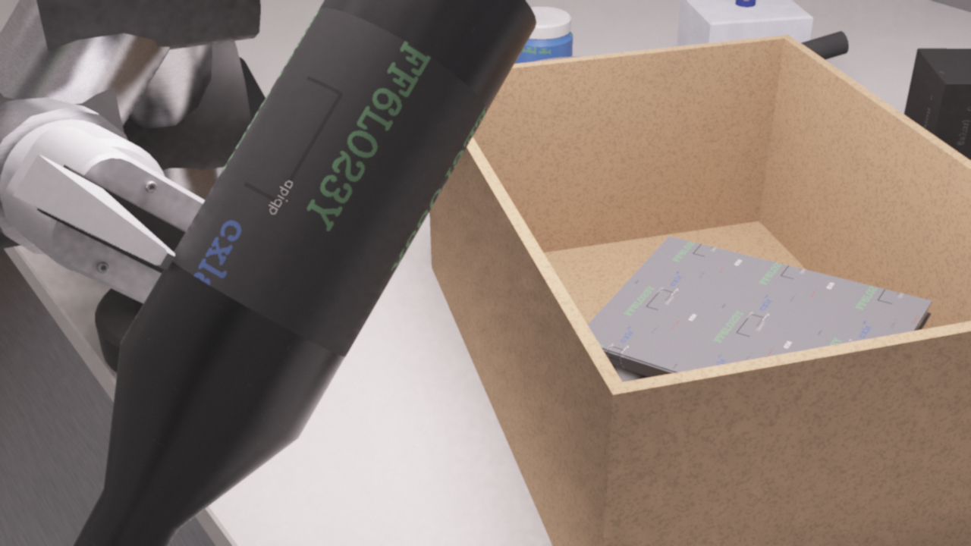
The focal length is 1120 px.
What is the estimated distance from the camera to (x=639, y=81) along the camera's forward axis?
2.874 feet

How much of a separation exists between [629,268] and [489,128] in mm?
165

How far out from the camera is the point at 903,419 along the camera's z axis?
1.856 ft

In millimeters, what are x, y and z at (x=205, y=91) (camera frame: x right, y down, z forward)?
(-176, -114, 702)

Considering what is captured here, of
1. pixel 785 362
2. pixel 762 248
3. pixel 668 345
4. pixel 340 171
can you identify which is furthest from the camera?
pixel 762 248

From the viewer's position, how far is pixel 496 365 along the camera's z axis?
735 mm

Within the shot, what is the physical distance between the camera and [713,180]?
94.3 centimetres

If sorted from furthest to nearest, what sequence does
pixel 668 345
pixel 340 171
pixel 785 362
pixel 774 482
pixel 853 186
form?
pixel 853 186 > pixel 668 345 > pixel 774 482 > pixel 785 362 > pixel 340 171

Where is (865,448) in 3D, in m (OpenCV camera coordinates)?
(0.194, 0.090, 0.569)

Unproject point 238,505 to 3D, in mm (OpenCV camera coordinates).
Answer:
(-152, 143, 688)

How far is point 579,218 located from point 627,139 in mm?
76

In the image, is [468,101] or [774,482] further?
[774,482]

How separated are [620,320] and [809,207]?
0.866 ft

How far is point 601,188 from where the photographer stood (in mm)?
918

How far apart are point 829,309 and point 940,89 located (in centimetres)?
20.4

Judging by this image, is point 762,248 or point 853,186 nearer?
point 853,186

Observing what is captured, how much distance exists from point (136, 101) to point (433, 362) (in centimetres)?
29.5

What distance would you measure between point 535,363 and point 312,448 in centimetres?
18.5

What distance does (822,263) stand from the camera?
0.883 metres

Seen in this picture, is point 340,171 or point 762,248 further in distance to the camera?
point 762,248

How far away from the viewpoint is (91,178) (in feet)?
1.527

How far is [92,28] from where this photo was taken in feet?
1.870

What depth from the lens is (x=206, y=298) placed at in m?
0.393
